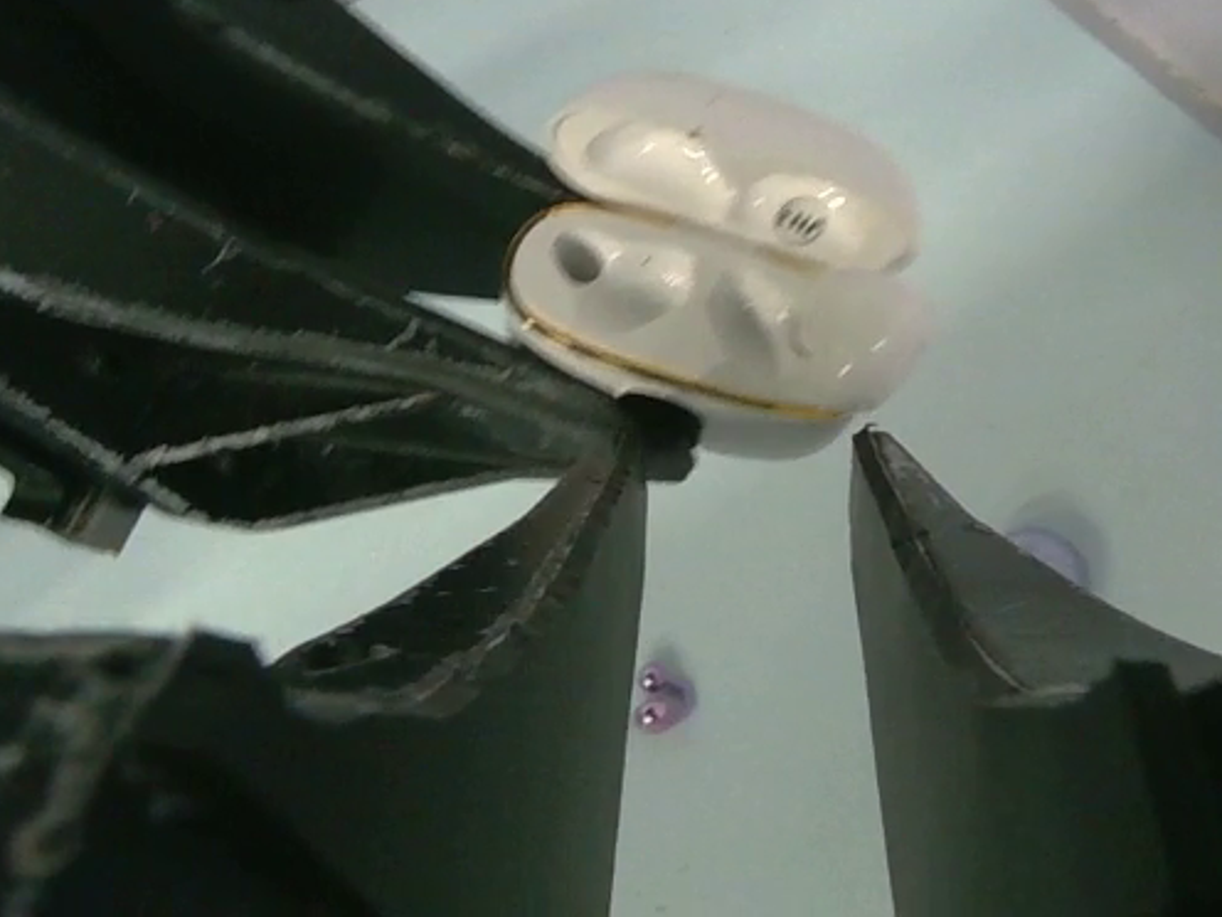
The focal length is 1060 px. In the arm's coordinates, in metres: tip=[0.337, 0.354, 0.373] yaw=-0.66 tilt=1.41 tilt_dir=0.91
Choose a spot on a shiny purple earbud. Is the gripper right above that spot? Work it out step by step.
Shiny purple earbud: at (668, 693)
Spot straight below the gripper: (749, 451)
Gap right in the image ~ -0.036 m
Gap up in the image ~ 0.037 m (measured parallel to the ground, though from here the point appears below the landing spot)
Image right, in the arm's axes = (cos(yaw), sin(yaw)) = (cos(-0.66), sin(-0.66)) = (0.790, -0.613)
Image up, in the arm's axes = (-sin(yaw), cos(yaw)) = (0.613, 0.790)
Move = gap right * image right + gap up * image up = -0.036 * (0.790, -0.613) + 0.037 * (0.613, 0.790) = (-0.006, 0.051) m
New position = tip + move = (0.337, 0.354) + (-0.006, 0.051) = (0.331, 0.405) m
Distance to move = sqrt((-0.006)**2 + 0.051**2) = 0.051 m
Lined up (within 0.02 m)? 0.051 >= 0.02, so no
